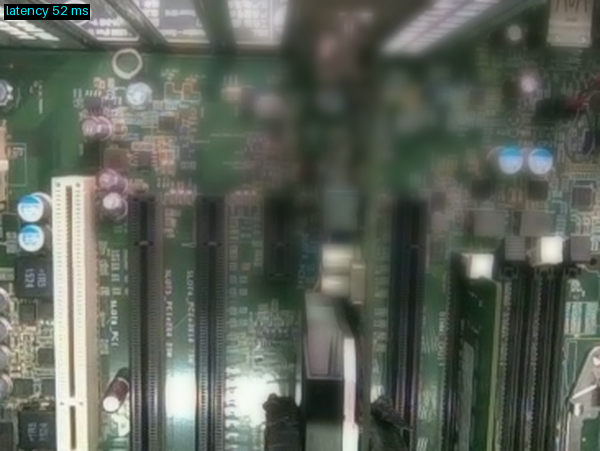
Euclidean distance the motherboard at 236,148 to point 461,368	10.0 centimetres.
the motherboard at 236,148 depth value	20.0 centimetres.
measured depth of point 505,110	20.3 centimetres.
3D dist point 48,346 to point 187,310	4.5 centimetres.
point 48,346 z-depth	20.3 centimetres.
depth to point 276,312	20.5 centimetres.
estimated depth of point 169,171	19.9 centimetres.
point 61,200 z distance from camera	18.8 centimetres.
